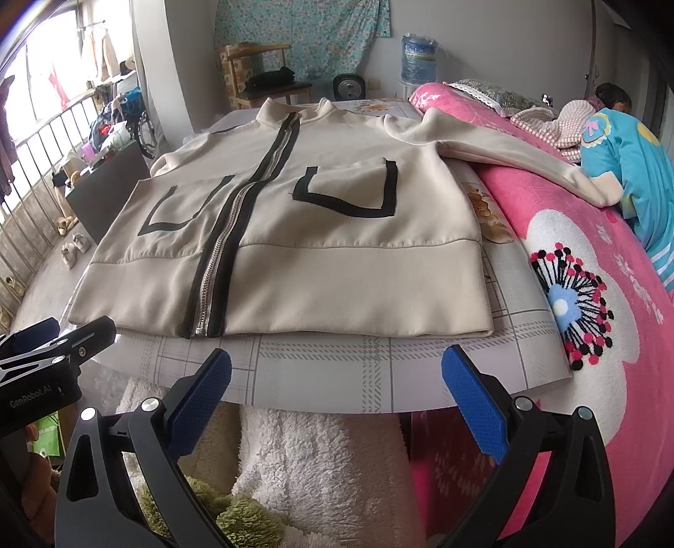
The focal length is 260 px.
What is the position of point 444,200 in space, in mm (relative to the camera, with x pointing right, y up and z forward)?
(124, 88, 263)

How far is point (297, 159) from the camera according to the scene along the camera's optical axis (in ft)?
1.22

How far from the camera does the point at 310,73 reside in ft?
5.05

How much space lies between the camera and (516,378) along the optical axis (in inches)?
5.67

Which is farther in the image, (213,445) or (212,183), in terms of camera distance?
(212,183)

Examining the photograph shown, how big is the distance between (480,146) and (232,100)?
1969 millimetres

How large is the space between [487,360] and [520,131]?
62.3 centimetres

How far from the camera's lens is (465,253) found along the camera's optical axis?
204 mm

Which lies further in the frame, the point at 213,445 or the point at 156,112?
the point at 156,112

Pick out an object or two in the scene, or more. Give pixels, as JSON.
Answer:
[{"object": "pink flowered blanket", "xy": [590, 295]}]

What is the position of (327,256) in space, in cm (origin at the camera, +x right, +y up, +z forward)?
(-0.5, 2.1, 23.5)

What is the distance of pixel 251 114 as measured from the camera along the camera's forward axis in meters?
0.63

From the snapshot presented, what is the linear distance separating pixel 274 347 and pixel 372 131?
16.94 inches

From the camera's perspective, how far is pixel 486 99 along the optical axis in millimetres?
528

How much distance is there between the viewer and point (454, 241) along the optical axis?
21.6 centimetres

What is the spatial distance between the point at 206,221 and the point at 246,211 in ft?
0.17

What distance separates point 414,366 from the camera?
0.17m

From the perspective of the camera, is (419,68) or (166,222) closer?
(166,222)
